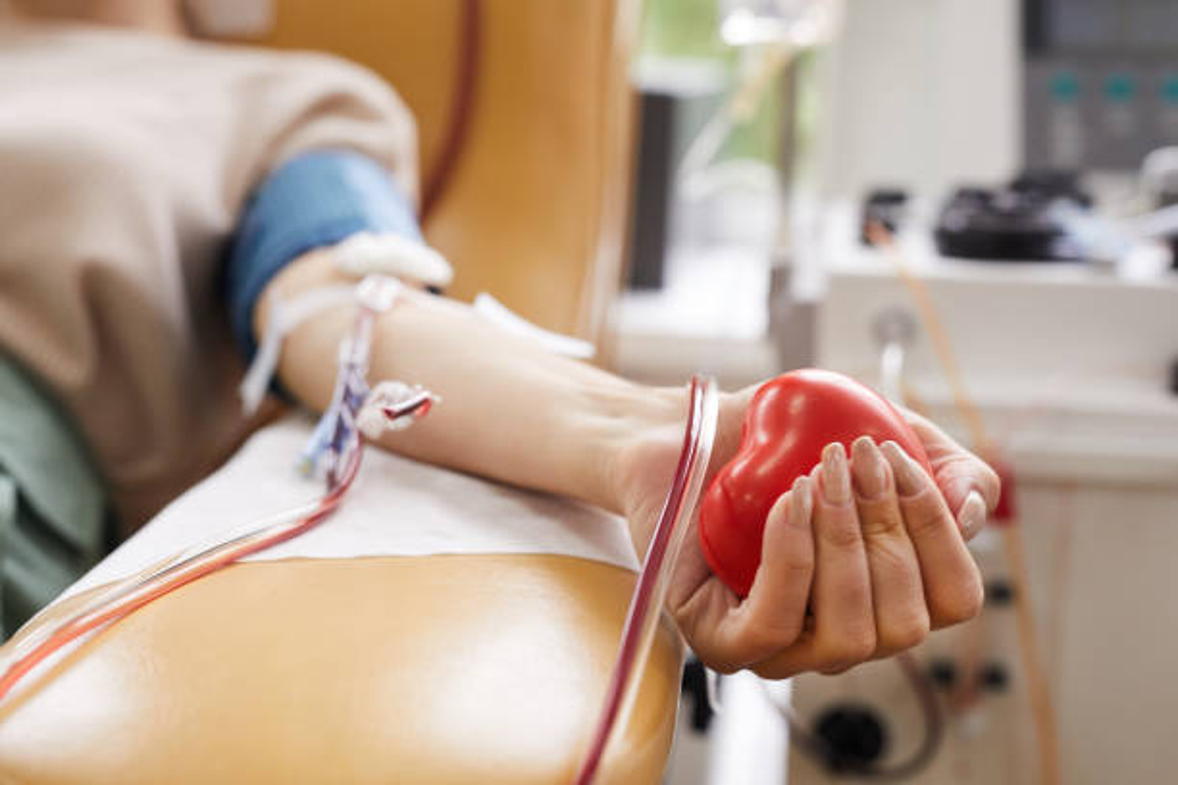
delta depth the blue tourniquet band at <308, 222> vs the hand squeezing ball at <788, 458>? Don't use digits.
Twenty-three centimetres.
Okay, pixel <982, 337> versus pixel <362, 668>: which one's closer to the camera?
Pixel <362, 668>.
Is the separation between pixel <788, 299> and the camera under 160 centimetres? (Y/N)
Y.
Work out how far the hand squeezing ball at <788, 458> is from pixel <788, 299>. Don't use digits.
Forty centimetres.
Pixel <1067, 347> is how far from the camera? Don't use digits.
Eighty-four centimetres.
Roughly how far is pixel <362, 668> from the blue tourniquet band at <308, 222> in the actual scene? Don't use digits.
Thirty-two centimetres.
